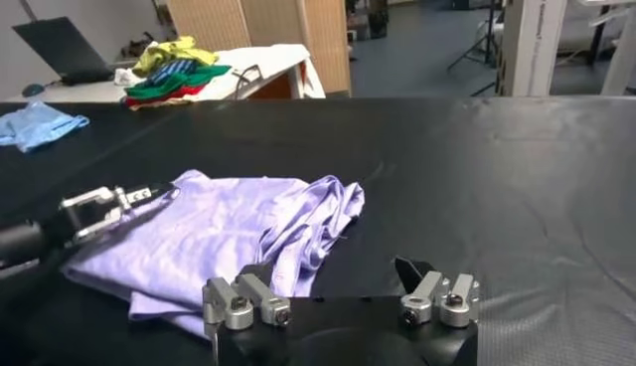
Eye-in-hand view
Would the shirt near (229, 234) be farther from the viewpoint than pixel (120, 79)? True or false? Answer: False.
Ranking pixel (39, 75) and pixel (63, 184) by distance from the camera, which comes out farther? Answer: Pixel (39, 75).
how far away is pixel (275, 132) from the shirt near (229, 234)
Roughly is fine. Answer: 0.31 metres.
